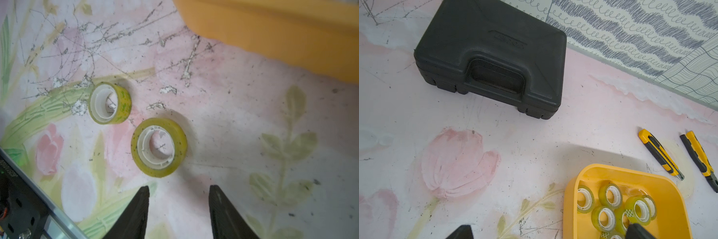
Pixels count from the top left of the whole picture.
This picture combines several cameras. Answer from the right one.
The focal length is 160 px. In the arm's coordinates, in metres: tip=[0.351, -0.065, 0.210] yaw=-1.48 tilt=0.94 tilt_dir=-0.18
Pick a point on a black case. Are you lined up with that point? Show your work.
Black case: pixel (490, 56)
Going straight down, the gripper lands at: (508, 225)
Gap right in the picture ≈ -0.061 m
Gap up in the picture ≈ 0.236 m
Picture right, in the arm's axes = (cos(yaw), sin(yaw)) = (cos(-1.48), sin(-1.48)) = (0.091, -0.996)
Picture up, in the arm's axes = (-sin(yaw), cos(yaw)) = (0.996, 0.091)
Move = gap right × picture right + gap up × picture up = -0.061 × (0.091, -0.996) + 0.236 × (0.996, 0.091) = (0.230, 0.082) m
New position = tip + move = (0.351, -0.065) + (0.230, 0.082) = (0.581, 0.017) m
Length of the move = √(0.230² + 0.082²) = 0.244 m
Lined up (within 0.02 m)? 0.244 ≥ 0.02, so no
